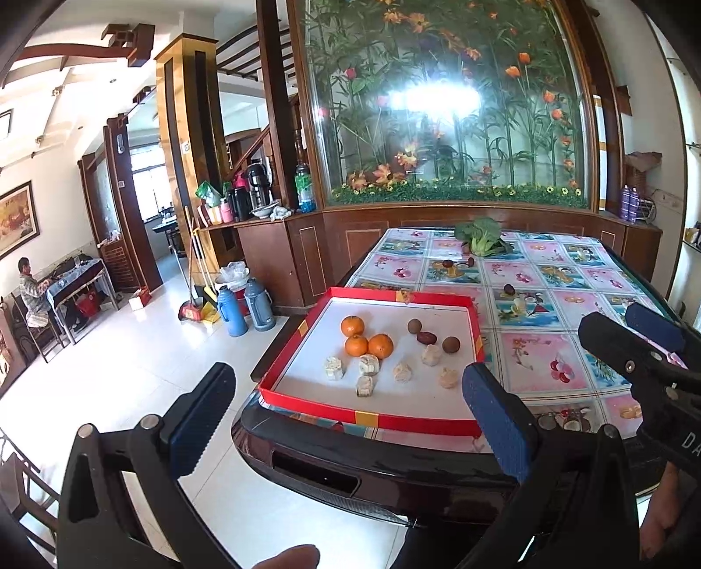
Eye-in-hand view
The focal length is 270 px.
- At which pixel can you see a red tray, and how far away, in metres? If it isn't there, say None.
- 307,328, 0.4 m
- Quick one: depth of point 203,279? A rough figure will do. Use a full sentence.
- Relative to the camera, point 203,279 sits at a depth of 2.1 m.
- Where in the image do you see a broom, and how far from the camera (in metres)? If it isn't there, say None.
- 192,279, 2.2 m
